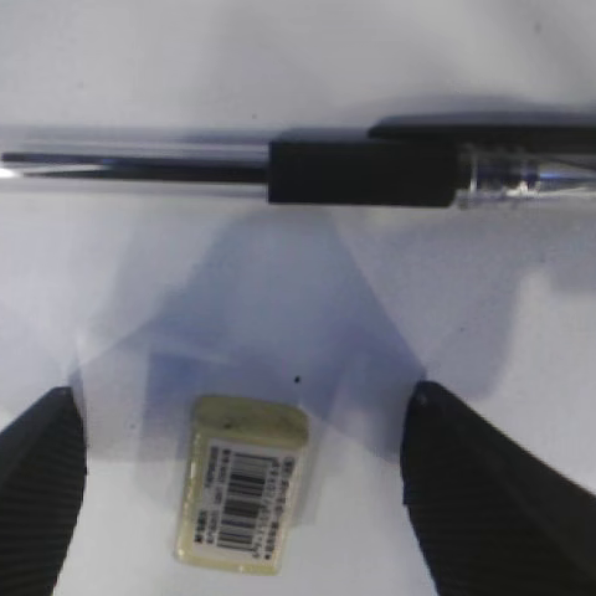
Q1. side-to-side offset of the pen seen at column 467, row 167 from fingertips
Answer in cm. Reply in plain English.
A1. The sideways correction needed to align the end effector with the pen seen at column 467, row 167 is 3.6 centimeters right.

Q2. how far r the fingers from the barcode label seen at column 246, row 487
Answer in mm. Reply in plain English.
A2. From the end effector fingertips to the barcode label seen at column 246, row 487 it is 16 millimeters.

